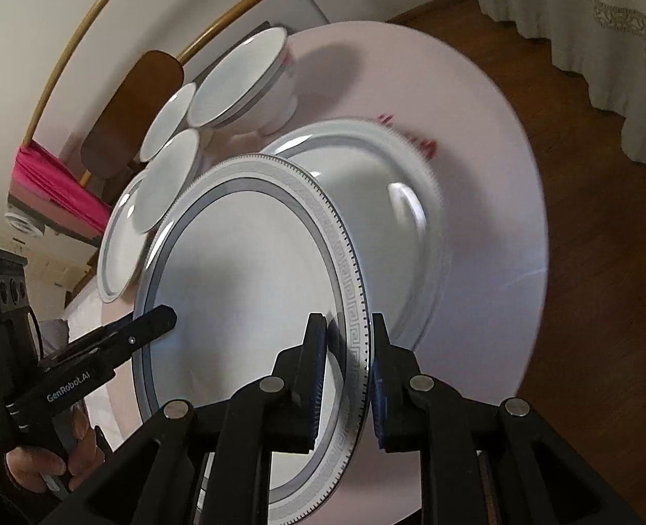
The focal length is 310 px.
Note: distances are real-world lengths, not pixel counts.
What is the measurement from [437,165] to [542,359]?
701mm

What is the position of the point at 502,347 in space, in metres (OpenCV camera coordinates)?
(0.089, 0.045, 0.133)

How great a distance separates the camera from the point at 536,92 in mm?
731

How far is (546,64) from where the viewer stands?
2.329ft

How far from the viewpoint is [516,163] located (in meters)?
0.148

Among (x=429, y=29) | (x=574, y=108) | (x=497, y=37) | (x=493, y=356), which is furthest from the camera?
(x=429, y=29)

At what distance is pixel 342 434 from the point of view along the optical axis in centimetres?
9.1

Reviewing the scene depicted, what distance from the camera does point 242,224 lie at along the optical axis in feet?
0.511

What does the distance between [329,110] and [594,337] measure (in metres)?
0.784

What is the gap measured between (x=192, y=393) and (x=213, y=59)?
60.38 inches

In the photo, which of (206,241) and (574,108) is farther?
(574,108)

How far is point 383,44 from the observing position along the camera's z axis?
22.8 centimetres

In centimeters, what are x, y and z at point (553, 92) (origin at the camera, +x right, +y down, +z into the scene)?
(75.4, -54.9, 69.0)

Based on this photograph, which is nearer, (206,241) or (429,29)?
(206,241)

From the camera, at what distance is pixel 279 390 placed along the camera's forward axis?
0.245 ft

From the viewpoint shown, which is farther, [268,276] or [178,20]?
[178,20]

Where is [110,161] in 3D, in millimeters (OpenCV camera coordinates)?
(-658, -295, 752)

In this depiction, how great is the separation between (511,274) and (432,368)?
0.064 metres

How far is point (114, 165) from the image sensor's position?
0.766 metres

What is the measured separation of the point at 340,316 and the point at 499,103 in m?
0.172

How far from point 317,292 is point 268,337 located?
0.124 feet

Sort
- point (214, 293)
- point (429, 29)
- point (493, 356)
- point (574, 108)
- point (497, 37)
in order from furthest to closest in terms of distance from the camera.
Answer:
point (429, 29) > point (497, 37) > point (574, 108) > point (214, 293) > point (493, 356)

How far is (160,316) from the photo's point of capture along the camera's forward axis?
6.66 inches
